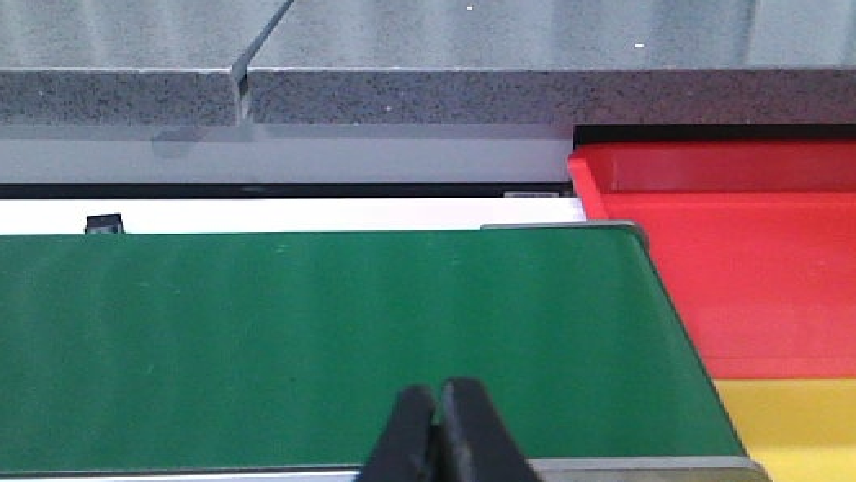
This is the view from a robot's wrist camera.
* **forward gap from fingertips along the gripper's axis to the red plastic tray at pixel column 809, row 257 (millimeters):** 353
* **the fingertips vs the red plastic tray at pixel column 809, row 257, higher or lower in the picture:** lower
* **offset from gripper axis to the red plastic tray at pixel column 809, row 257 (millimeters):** right: 219, down: 117
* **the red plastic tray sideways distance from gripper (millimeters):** right: 219
